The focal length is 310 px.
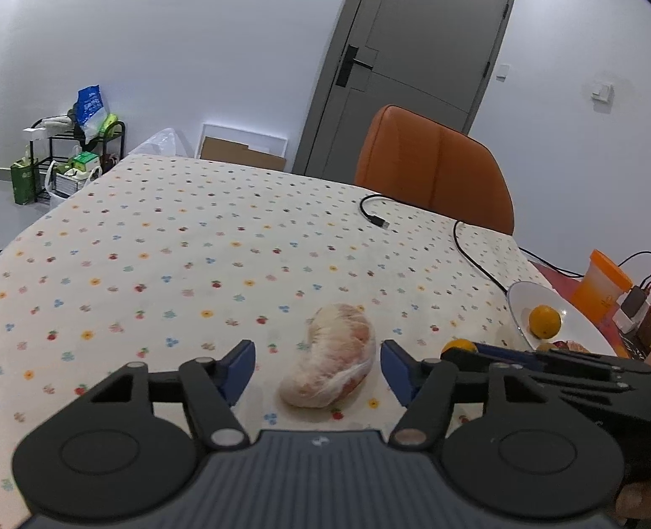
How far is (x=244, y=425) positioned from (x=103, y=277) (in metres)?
0.147

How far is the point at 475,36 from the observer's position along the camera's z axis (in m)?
1.243

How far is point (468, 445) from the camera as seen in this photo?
0.173 ft

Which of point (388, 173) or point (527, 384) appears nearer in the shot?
point (527, 384)

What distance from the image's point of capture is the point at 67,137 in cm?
118.6

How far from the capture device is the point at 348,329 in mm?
197

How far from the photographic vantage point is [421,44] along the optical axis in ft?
4.216

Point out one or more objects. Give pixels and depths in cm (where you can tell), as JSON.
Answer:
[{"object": "orange cup", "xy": [602, 286]}, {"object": "orange chair", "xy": [432, 164], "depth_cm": 64.3}, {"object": "flowered tablecloth", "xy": [176, 252], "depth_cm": 23.4}, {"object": "held orange", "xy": [459, 345], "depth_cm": 17.7}, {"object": "black USB cable", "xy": [460, 248]}, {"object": "plate", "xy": [529, 298], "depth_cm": 29.9}]

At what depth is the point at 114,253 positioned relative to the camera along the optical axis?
208 mm

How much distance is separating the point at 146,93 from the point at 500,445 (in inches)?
72.75

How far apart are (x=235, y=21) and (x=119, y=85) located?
2.358 feet

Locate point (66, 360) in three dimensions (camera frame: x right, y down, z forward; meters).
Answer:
(-0.146, 0.053, 0.124)

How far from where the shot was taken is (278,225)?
31.7 centimetres

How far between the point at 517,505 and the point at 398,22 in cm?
177.7

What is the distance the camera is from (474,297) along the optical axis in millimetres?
317

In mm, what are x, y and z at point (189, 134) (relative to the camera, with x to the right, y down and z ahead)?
(-721, -702, 1457)

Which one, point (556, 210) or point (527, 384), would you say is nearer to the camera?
point (527, 384)

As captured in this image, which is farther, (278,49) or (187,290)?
(278,49)
